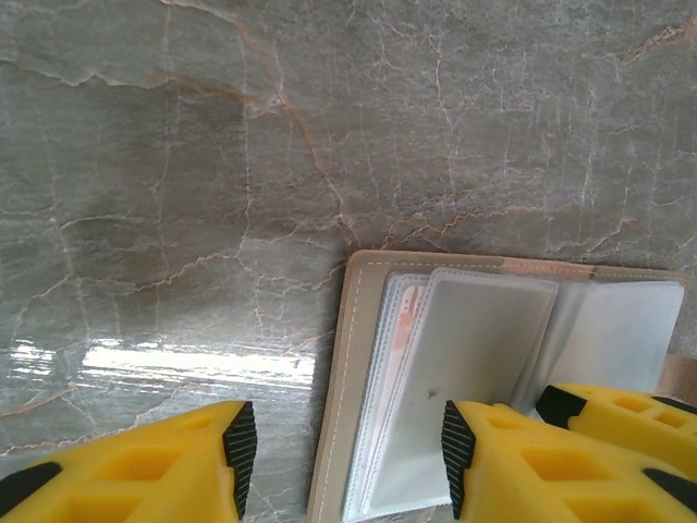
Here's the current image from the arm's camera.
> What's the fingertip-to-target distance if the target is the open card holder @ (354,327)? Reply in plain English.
46 millimeters away.
